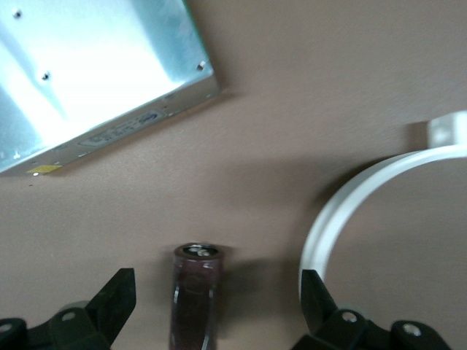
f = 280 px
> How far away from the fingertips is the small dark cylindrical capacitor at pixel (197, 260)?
Around 2.1 cm.
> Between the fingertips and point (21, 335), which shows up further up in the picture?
The fingertips.
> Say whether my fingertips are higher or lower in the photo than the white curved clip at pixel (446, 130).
Lower.
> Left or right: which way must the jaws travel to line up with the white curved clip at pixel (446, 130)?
Right.
